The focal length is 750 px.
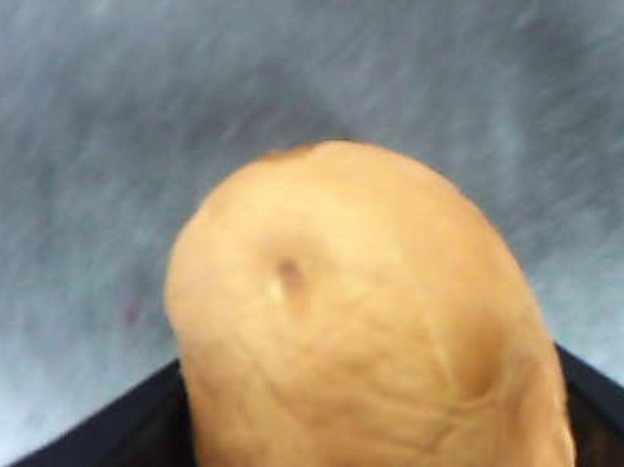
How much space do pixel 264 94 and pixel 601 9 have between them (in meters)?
0.069

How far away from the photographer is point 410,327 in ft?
0.290

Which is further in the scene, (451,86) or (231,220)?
(451,86)

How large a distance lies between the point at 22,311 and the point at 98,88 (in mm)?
42

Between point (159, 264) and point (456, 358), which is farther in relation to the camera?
point (159, 264)

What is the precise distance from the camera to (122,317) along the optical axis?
0.143m

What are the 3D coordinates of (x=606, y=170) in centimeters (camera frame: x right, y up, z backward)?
(6.0, 1.3, -14.9)

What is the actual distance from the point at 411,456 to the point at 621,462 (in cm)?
3.0

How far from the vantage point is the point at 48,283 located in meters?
0.140

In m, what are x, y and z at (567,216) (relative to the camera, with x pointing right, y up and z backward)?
(0.052, 0.003, -0.149)

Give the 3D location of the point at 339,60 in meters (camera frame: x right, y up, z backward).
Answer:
(0.005, 0.033, -0.141)

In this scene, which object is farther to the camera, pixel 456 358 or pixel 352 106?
pixel 352 106

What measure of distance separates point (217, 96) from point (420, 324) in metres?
0.069

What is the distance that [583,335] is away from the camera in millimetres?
153

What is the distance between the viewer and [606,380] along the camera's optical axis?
0.363ft

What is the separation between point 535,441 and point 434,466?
0.054ft

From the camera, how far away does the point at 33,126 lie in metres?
0.137

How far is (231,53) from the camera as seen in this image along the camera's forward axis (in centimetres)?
13.9

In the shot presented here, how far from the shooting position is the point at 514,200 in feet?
0.484

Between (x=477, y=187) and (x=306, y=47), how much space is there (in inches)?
1.70

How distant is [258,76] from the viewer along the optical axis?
140mm
